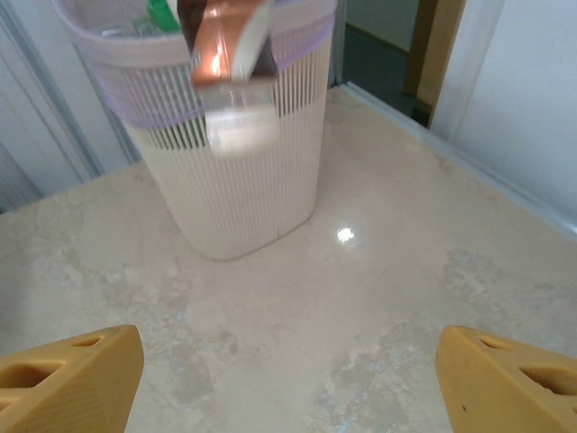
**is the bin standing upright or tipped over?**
It's standing upright.

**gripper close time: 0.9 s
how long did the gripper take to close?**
The gripper took 0.9 s to close.

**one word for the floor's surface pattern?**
Marbled

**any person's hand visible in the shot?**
No, there's no hand in view.

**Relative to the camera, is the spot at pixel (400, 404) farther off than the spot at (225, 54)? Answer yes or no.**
Yes.

